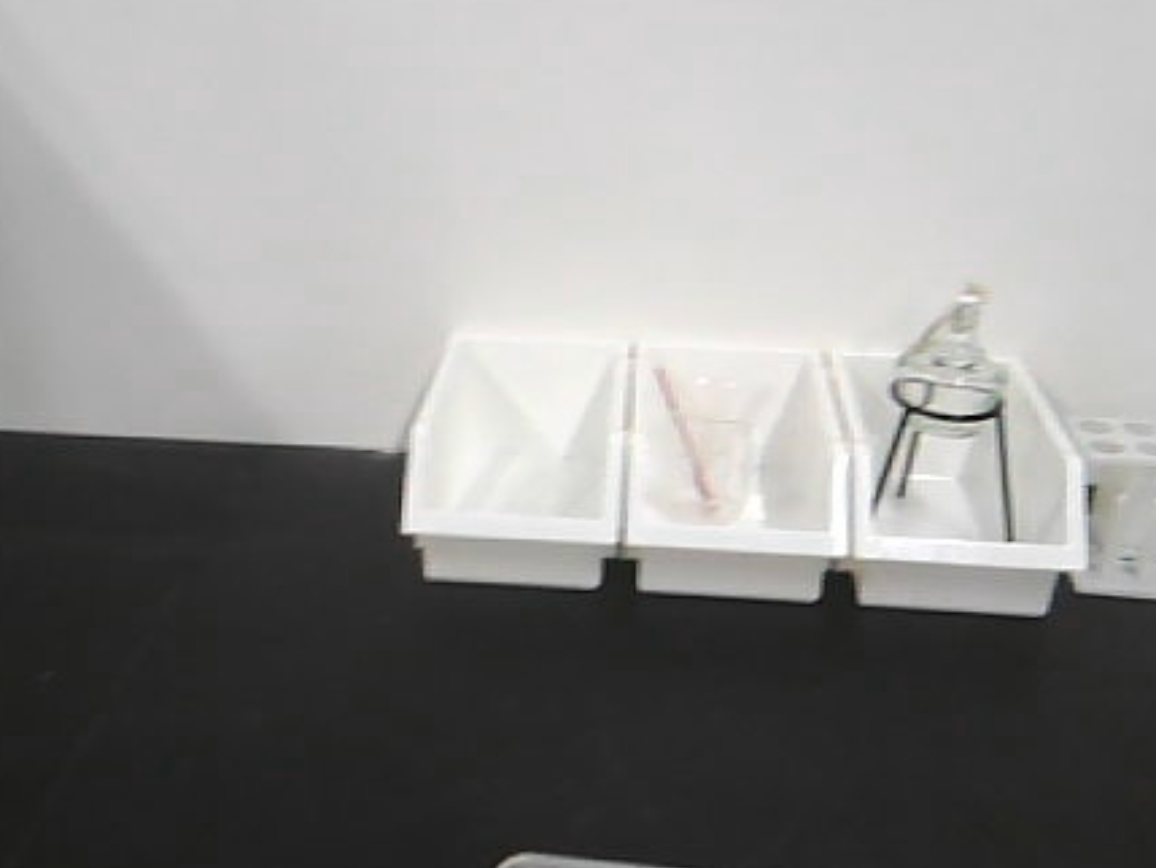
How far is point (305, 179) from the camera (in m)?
1.111
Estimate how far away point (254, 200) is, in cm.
112.0
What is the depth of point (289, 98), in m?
1.084
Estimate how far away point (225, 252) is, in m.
1.144
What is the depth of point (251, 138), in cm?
109.7
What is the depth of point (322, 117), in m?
1.088
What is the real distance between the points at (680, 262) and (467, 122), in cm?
20.9
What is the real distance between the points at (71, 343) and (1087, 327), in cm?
87.8
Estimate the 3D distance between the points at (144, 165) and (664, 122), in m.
0.441
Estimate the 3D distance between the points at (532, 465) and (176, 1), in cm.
47.7
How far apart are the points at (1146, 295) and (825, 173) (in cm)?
28.0
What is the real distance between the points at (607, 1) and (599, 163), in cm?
12.5
